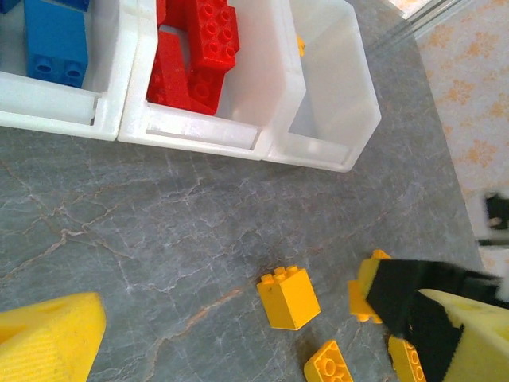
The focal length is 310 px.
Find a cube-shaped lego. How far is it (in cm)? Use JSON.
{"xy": [288, 298], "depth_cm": 24.3}
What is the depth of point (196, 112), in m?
0.24
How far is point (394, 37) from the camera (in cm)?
61.8
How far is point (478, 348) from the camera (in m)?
0.07
